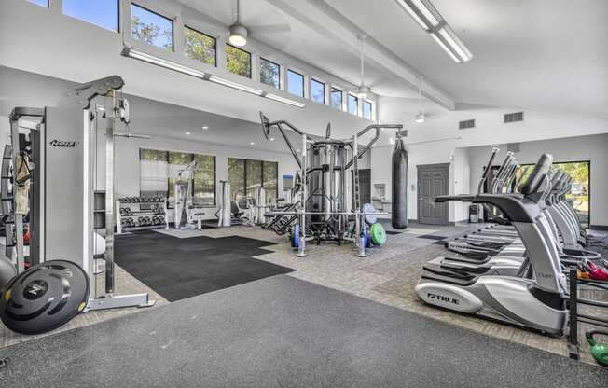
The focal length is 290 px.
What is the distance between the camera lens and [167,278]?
3814 mm

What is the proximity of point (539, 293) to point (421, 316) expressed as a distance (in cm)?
89

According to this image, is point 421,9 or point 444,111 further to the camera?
point 444,111

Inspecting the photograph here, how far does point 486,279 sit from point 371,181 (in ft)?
34.2

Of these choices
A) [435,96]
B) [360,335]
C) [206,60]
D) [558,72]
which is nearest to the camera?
[360,335]

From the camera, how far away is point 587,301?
6.91 ft

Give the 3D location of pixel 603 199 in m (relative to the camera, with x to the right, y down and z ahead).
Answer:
(8.72, 0.15, 8.43)

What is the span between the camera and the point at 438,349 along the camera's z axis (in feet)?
6.70

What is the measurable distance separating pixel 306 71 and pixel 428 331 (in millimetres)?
8408

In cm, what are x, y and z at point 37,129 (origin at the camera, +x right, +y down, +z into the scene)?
(-259, -63, 282)

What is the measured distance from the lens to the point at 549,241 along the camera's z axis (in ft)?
7.72

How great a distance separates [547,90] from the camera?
20.2 feet

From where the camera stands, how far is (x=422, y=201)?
431 inches

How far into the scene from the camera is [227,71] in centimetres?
705

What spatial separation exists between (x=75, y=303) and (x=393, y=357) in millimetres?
2584

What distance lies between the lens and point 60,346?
2.11 meters

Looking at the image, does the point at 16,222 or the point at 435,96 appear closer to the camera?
the point at 16,222

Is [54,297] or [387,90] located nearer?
[54,297]

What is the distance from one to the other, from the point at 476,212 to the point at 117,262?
1131 centimetres

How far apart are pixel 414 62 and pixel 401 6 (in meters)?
3.12

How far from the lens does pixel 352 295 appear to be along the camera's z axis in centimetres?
315

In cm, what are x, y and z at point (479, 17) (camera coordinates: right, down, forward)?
(239, -240, 394)

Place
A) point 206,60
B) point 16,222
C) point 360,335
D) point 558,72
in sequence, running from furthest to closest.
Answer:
point 206,60 → point 558,72 → point 16,222 → point 360,335
